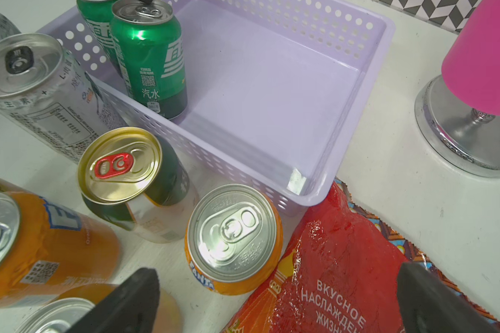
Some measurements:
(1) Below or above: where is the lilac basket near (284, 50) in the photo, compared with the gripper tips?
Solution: Above.
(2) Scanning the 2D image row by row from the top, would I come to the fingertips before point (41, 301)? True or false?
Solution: True.
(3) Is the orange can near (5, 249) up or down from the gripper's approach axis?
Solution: down
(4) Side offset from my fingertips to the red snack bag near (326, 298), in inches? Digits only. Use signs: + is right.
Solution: 1.9
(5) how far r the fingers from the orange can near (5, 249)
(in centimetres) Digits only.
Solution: 15.5
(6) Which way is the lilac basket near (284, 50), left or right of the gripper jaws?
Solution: right
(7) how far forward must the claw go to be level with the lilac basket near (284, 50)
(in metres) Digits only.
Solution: 0.327
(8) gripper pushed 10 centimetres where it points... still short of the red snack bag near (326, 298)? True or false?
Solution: False.
